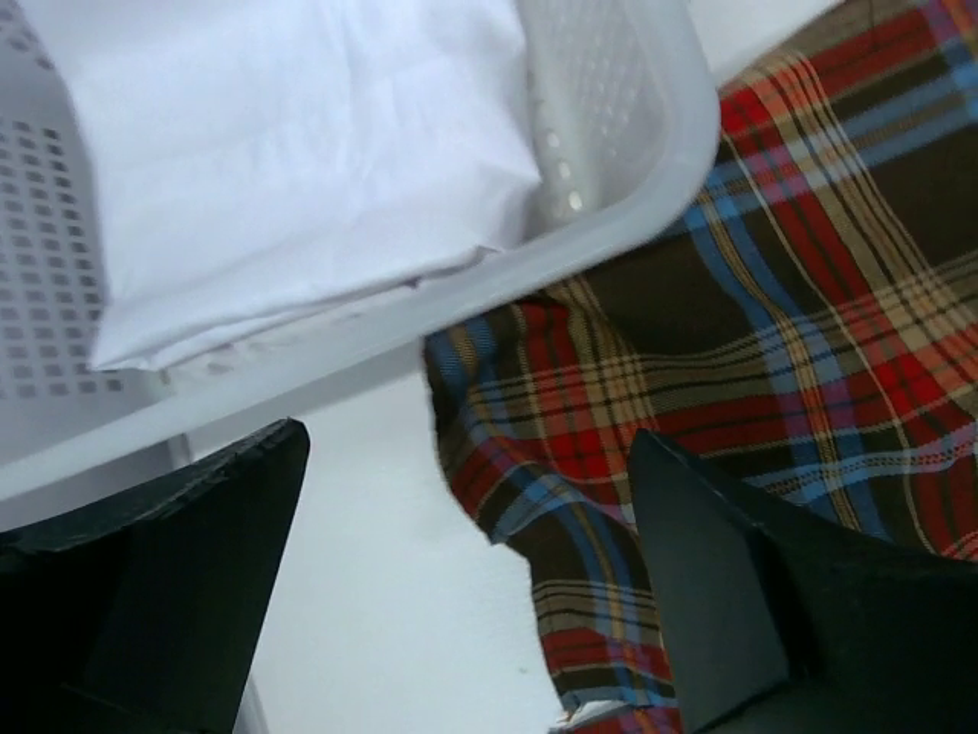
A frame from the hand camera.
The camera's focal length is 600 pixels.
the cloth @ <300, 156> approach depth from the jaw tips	17 cm
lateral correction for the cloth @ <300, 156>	left
